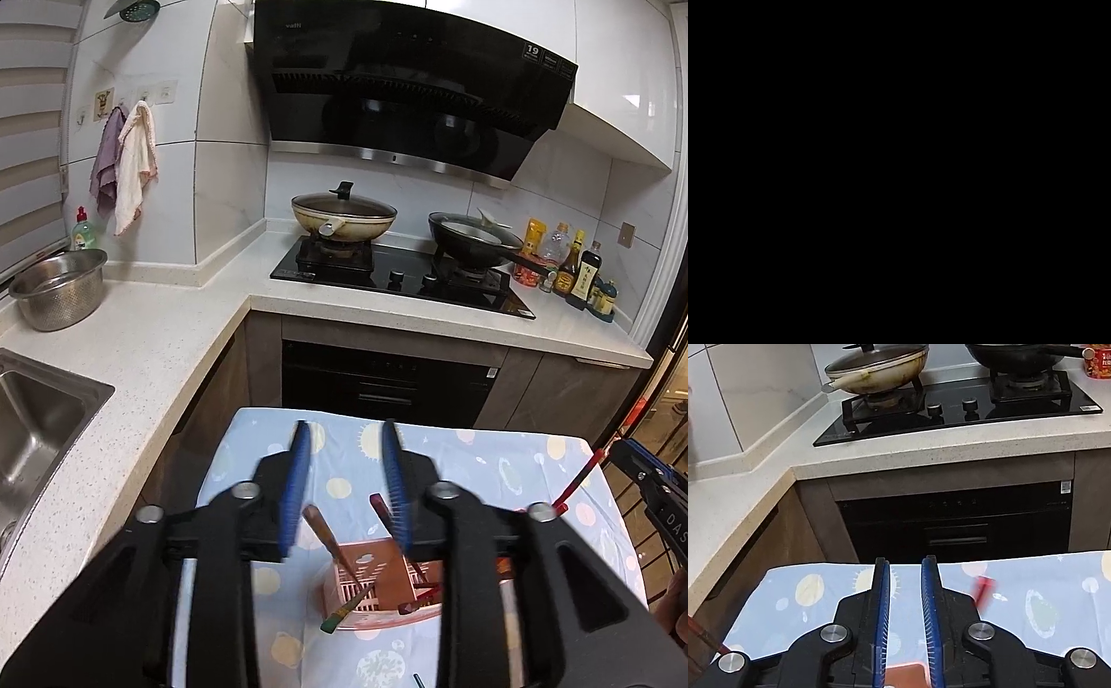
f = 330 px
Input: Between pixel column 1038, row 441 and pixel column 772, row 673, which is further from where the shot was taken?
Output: pixel column 1038, row 441
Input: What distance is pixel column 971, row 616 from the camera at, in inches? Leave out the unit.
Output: 3
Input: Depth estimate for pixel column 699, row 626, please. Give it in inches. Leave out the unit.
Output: 8
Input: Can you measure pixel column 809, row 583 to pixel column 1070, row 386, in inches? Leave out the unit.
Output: 34
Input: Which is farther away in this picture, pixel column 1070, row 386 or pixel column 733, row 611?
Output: pixel column 1070, row 386
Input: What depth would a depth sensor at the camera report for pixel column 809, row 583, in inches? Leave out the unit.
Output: 20
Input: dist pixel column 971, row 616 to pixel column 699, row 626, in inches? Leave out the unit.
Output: 8
